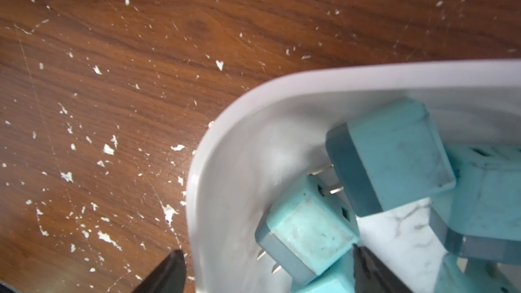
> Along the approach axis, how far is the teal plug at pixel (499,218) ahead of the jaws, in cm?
0.8 centimeters
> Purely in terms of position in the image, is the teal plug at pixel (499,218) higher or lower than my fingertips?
higher
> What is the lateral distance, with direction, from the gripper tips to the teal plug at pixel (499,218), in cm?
10.2 centimeters right
